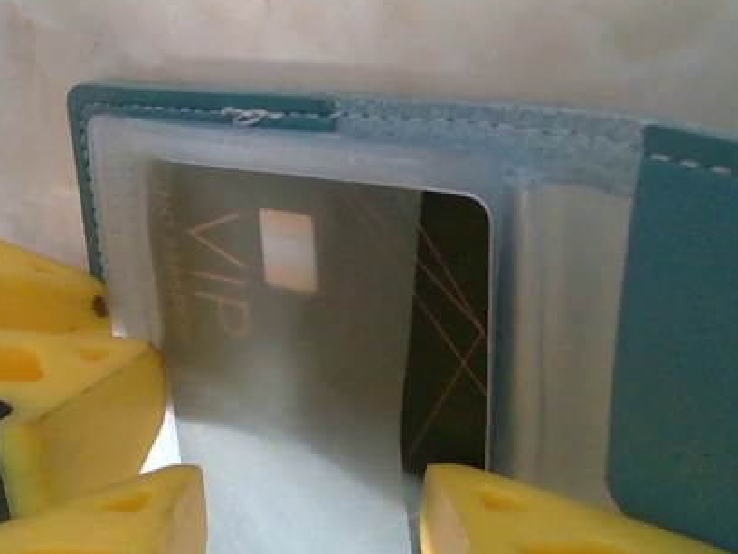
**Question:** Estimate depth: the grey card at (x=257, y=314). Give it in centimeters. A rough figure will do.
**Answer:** about 11 centimetres

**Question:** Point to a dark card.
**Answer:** (x=453, y=332)

